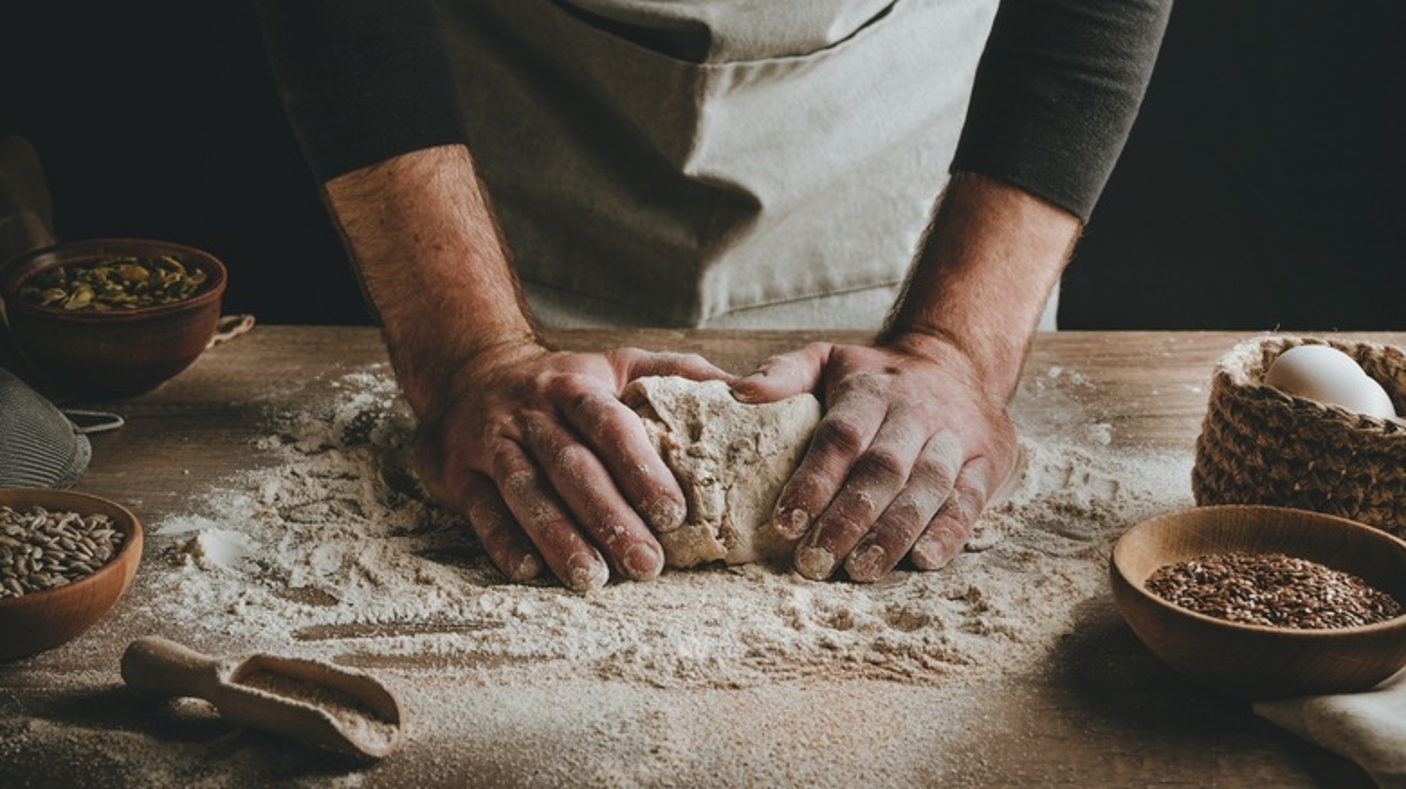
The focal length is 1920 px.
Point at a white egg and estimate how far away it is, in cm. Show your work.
Location: (1329, 380)
Edge pixels: (1271, 362), (1396, 413)
Apparent size = √((1396 - 1271)² + (413 - 362)²) = 135 px
Actual size ≈ 5.7 cm
Depth = focal length × actual size / apparent size = 1920 × 5.7 / 135 = 81.1 cm
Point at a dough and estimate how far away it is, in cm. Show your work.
Location: (723, 465)
Edge pixels: (700, 382), (750, 561)
Apparent size = √((750 - 700)² + (561 - 382)²) = 186 px
Actual size ≈ 8.1 cm
Depth = focal length × actual size / apparent size = 1920 × 8.1 / 186 = 83.6 cm
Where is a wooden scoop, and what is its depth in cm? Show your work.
Location: (274, 694)
Edge pixels: (123, 658), (401, 726)
Apparent size = √((401 - 123)² + (726 - 658)²) = 286 px
Actual size ≈ 10.8 cm
Depth = focal length × actual size / apparent size = 1920 × 10.8 / 286 = 72.5 cm
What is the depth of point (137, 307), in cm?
94.7
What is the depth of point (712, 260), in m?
1.085
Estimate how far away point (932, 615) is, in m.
0.787
